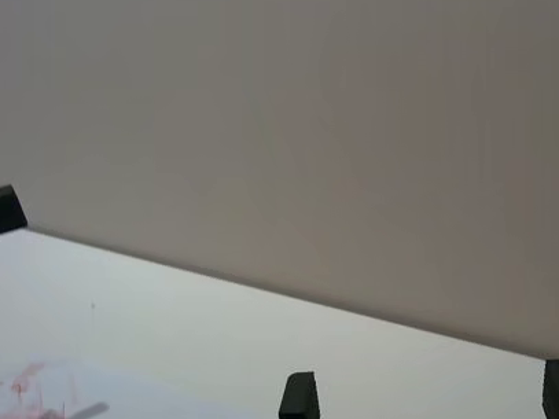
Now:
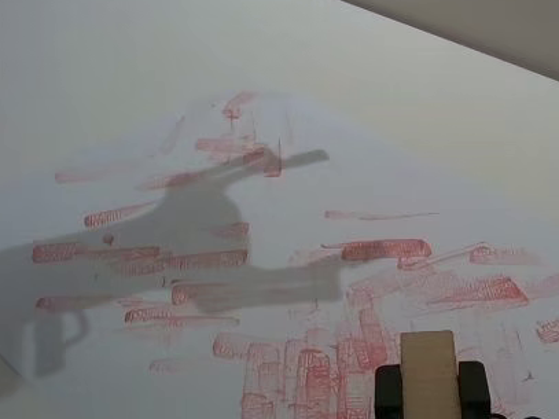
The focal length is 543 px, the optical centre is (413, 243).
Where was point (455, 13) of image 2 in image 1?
[220, 262]
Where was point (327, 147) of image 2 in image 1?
[107, 399]
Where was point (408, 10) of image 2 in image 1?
[184, 262]
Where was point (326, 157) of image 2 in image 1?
[106, 407]
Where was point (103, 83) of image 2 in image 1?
out of view
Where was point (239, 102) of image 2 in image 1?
[28, 375]
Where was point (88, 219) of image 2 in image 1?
out of view
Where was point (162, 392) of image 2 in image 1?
out of view
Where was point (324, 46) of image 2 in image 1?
[111, 305]
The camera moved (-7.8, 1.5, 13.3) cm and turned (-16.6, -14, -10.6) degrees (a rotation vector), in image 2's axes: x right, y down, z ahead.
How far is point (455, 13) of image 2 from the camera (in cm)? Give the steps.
In image 1: (220, 262)
Lens distortion: small
Corrected for the turn = (220, 262) rotated by (16.6, 14, 10.6) degrees = (370, 81)
Shift in x = 370 - 455 = -85 px
Pixels from centre = 370 - 413 = -43 px
Depth = (focal length · move right - pixels from centre · move ahead) / shift = (543 · (-7.8) - (-43) · 13.3) / (-85) = (-4235.4 - (-571.9)) / (-85) = -3663.5 / (-85) = 43.1 cm
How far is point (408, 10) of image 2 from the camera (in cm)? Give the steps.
In image 1: (184, 262)
Lens distortion: small
Corrected for the turn = (184, 262) rotated by (16.6, 14, 10.6) degrees = (337, 76)
Shift in x = 337 - 408 = -71 px
Pixels from centre = 337 - 413 = -76 px
Depth = (focal length · move right - pixels from centre · move ahead) / shift = (543 · (-7.8) - (-76) · 13.3) / (-71) = (-4235.4 - (-1010.8)) / (-71) = -3224.6 / (-71) = 45.4 cm
